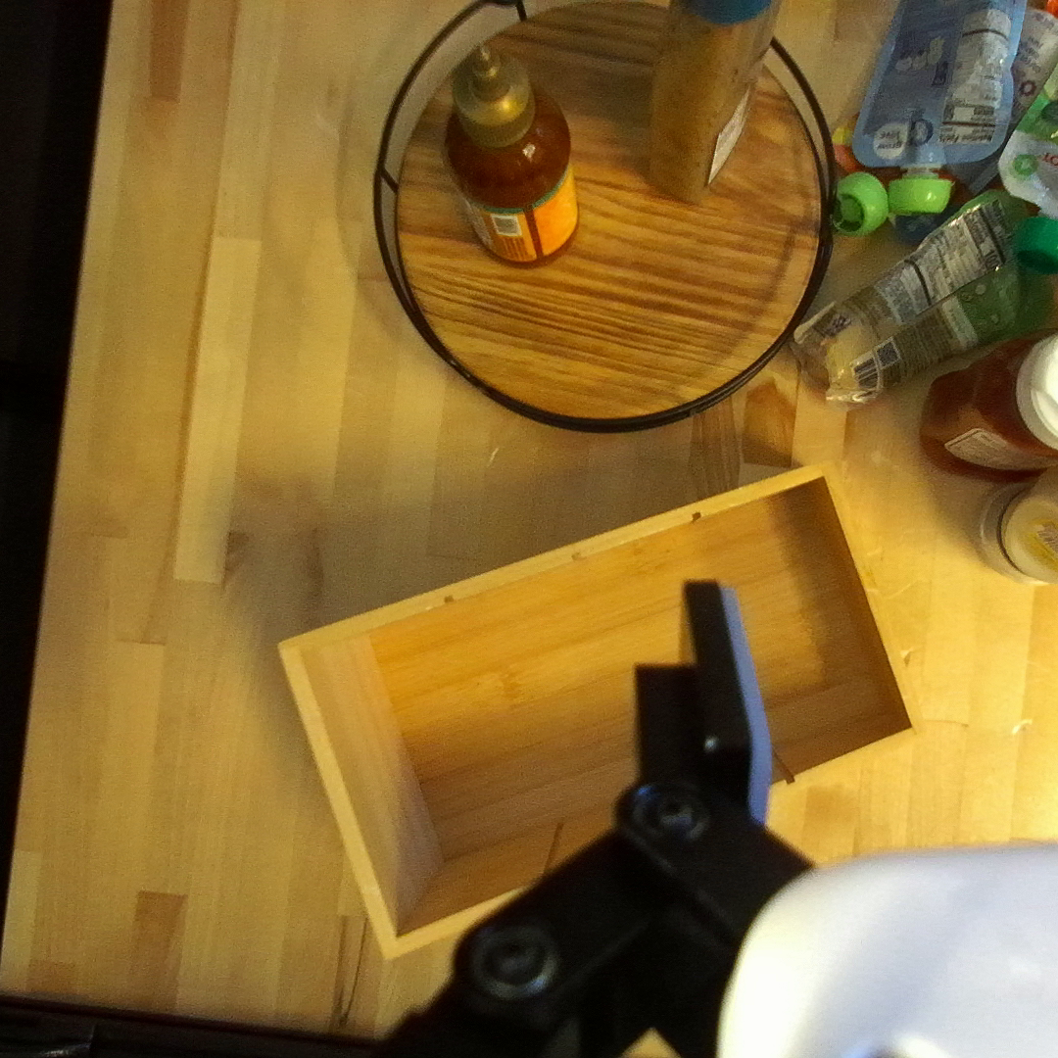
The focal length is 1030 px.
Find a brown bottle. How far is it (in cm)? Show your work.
Pixel: (507, 130)
Opposite edges: (448, 161), (570, 148)
Size in pixels = √((570 - 448)² + (161 - 148)²) = 123 px
True size ≈ 5.3 cm
Depth = focal length · true size / size in pixels = 1030 · 5.3 / 123 = 44.4 cm
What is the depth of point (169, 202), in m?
0.582
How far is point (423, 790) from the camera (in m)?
0.561
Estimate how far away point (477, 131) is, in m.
0.410
